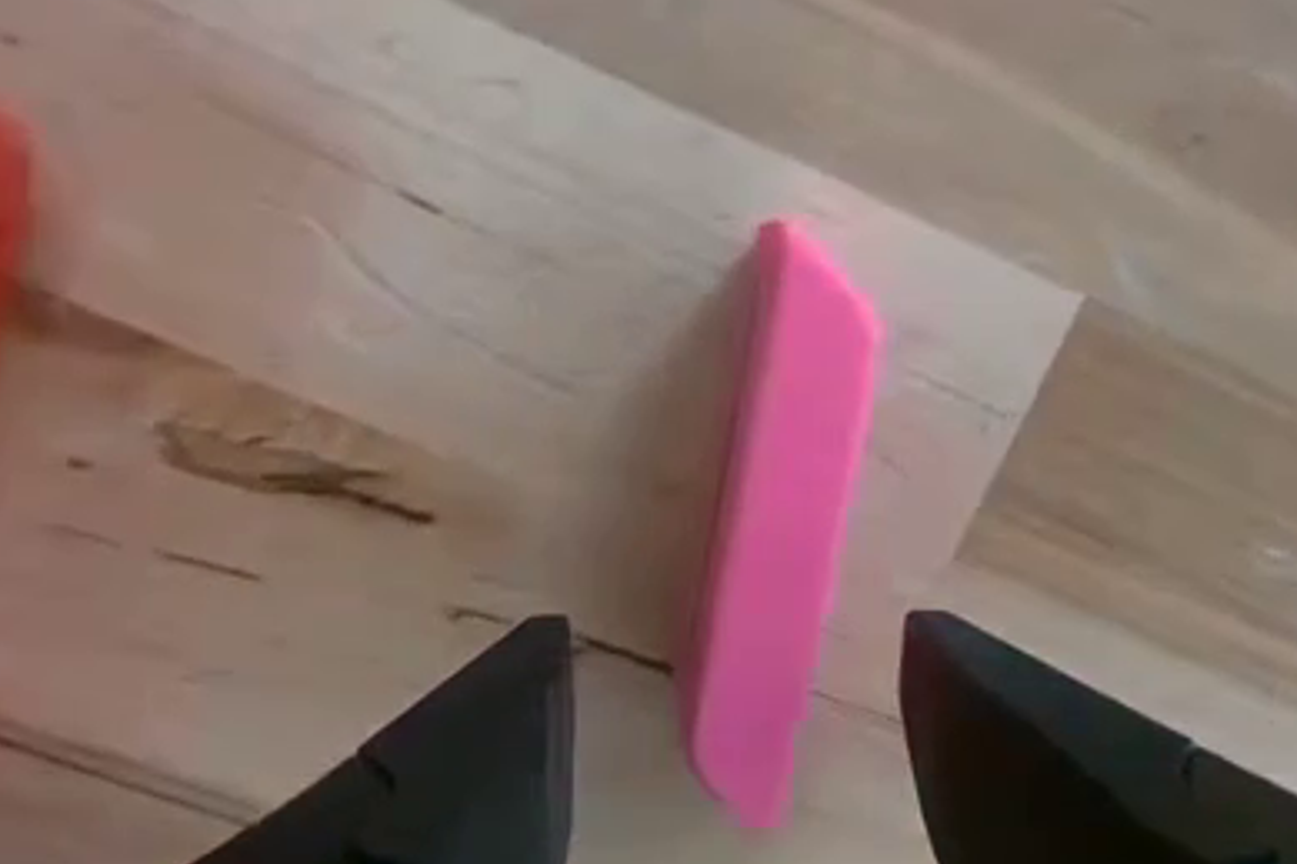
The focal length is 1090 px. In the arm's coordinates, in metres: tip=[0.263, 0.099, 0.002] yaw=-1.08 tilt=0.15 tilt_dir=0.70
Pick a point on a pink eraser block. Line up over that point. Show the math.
Pink eraser block: at (801, 435)
Spot straight below the gripper: (763, 660)
Error right in the image ≈ 0.003 m
Error up in the image ≈ 0.023 m
Image right, in the arm's axes = (cos(yaw), sin(yaw)) = (cos(-1.08), sin(-1.08)) = (0.471, -0.882)
Image up, in the arm's axes = (-sin(yaw), cos(yaw)) = (0.882, 0.471)
Move = error right × image right + error up × image up = 0.003 × (0.471, -0.882) + 0.023 × (0.882, 0.471) = (0.022, 0.008) m
Goal = tip + move = (0.263, 0.099) + (0.022, 0.008) = (0.285, 0.107) m
Distance to move = √(0.022² + 0.008²) = 0.023 m
Lined up before moving (within 0.02 m)? 0.023 ≥ 0.02, so no
